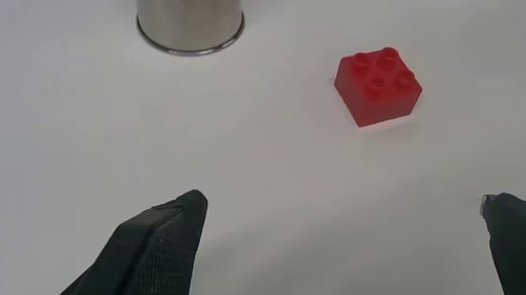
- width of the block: 38mm
